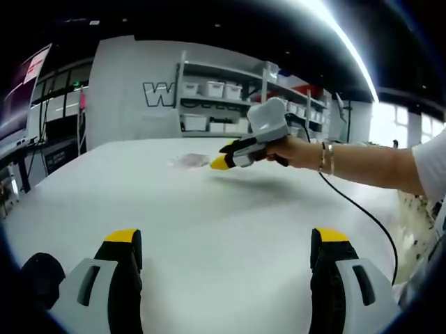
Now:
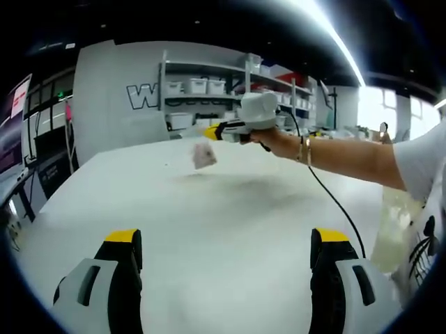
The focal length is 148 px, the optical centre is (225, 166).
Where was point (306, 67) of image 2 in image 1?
[322, 79]
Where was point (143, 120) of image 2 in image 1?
[157, 115]
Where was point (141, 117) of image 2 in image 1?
[155, 115]
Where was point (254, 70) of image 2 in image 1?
[270, 79]
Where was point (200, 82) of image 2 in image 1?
[217, 85]
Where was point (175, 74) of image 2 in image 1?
[193, 75]
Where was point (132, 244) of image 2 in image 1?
on the gripper
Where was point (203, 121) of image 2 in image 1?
[216, 125]
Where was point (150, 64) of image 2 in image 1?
[169, 63]
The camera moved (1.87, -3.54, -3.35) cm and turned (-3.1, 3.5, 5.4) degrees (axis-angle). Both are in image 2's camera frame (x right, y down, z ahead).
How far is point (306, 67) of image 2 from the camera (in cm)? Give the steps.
Match in image 1: (322, 79)
Lens distortion: too large to triangulate
Estimated depth: about 320.8 cm
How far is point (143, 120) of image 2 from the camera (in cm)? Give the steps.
Match in image 1: (157, 115)
Lens distortion: too large to triangulate
Estimated depth: about 116.3 cm
